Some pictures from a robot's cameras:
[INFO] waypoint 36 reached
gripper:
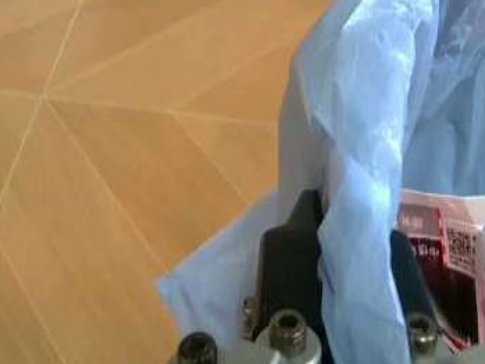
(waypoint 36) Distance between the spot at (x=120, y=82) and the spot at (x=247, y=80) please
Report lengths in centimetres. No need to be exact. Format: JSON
{"estimate_cm": 21}
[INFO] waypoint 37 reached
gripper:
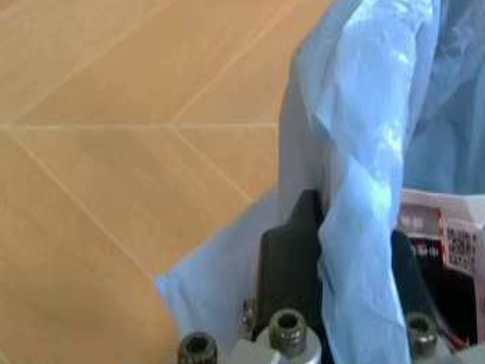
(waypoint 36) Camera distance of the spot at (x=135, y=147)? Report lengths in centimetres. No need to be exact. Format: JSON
{"estimate_cm": 70}
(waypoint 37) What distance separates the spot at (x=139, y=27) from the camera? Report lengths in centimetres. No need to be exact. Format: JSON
{"estimate_cm": 71}
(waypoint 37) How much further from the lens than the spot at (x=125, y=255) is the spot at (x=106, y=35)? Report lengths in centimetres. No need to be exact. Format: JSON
{"estimate_cm": 17}
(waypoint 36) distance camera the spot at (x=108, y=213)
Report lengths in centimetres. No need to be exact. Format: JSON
{"estimate_cm": 63}
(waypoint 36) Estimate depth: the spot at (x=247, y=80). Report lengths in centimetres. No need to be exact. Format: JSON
{"estimate_cm": 79}
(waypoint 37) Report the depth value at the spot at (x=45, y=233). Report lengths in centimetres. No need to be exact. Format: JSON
{"estimate_cm": 53}
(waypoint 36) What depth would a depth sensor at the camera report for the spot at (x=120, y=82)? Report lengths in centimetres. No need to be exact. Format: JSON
{"estimate_cm": 77}
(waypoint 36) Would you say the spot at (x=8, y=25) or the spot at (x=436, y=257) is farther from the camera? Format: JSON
{"estimate": "spot at (x=8, y=25)"}
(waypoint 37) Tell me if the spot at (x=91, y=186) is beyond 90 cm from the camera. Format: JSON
{"estimate": false}
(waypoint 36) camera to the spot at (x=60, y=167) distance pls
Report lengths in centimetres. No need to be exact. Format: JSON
{"estimate_cm": 67}
